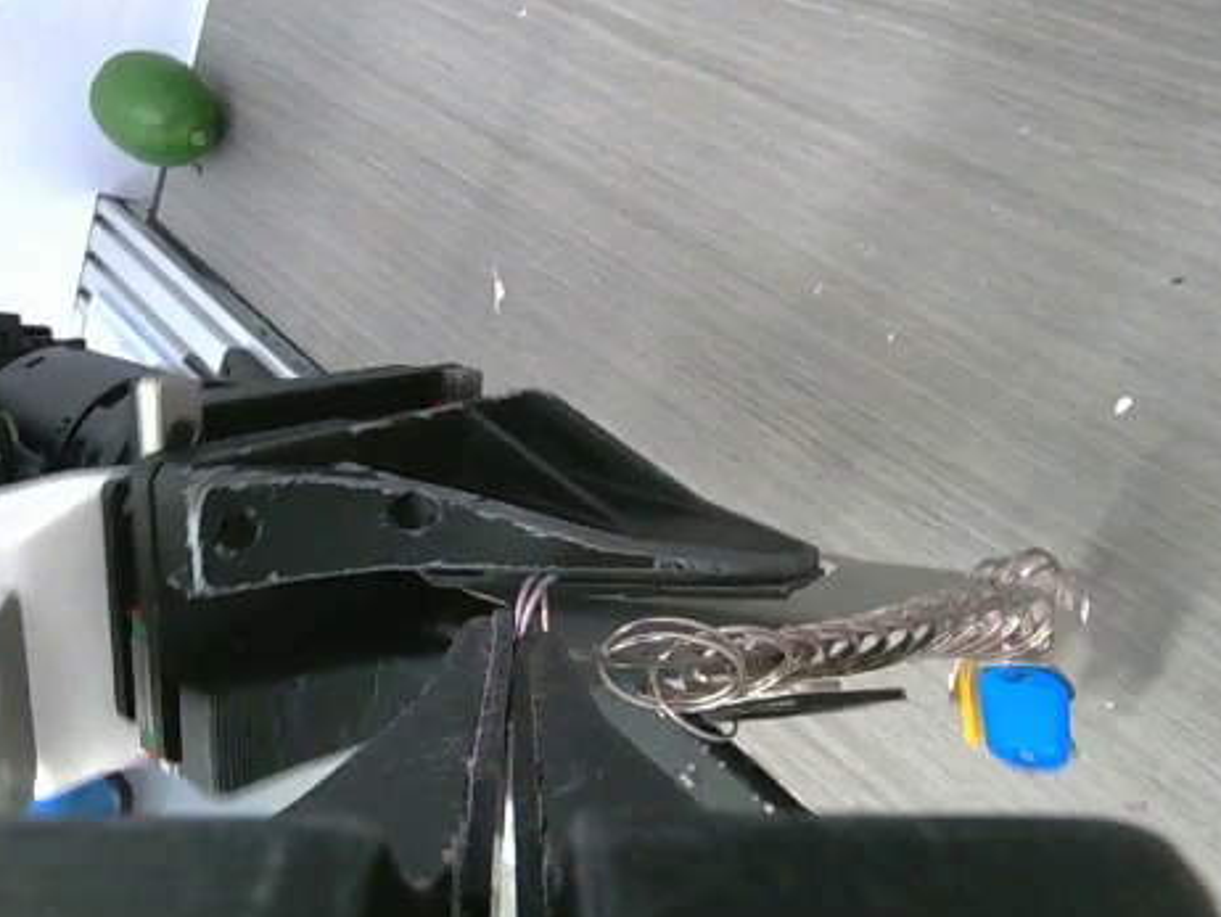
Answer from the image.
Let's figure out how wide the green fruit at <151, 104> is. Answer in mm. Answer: approximately 76 mm
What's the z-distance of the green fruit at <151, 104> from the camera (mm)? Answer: approximately 609 mm
